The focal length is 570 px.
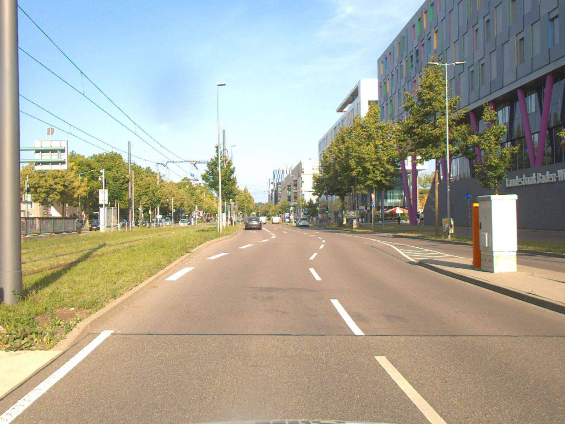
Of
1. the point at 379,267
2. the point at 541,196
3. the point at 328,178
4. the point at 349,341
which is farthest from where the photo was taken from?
the point at 328,178

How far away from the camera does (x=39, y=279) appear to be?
1191cm

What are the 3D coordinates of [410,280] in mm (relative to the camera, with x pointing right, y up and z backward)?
(2961, -1504, -13304)

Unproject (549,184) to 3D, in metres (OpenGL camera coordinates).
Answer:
(20.85, 2.07, -44.91)

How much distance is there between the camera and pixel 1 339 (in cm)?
637

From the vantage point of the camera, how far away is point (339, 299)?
1027 cm

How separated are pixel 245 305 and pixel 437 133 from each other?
103 feet

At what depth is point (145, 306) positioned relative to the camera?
911cm

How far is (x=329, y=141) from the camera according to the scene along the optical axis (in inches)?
3127

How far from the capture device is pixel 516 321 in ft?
27.2

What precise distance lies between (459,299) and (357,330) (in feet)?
11.6

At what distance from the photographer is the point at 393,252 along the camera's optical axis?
22114 millimetres

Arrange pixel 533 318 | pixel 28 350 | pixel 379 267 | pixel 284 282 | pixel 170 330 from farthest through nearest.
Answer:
pixel 379 267
pixel 284 282
pixel 533 318
pixel 170 330
pixel 28 350

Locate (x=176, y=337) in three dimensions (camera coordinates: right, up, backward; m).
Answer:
(-1.30, -1.46, -6.97)

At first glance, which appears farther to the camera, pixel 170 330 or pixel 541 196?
pixel 541 196

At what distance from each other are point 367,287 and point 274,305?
124 inches

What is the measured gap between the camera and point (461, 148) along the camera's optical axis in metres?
39.0

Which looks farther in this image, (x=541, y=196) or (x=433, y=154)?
(x=541, y=196)

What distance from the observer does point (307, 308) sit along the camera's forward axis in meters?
9.04

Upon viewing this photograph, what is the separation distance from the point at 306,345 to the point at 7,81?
576cm

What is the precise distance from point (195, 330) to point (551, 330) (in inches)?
186

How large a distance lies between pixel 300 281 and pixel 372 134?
46.6 meters

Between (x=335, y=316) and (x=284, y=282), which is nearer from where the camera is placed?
(x=335, y=316)
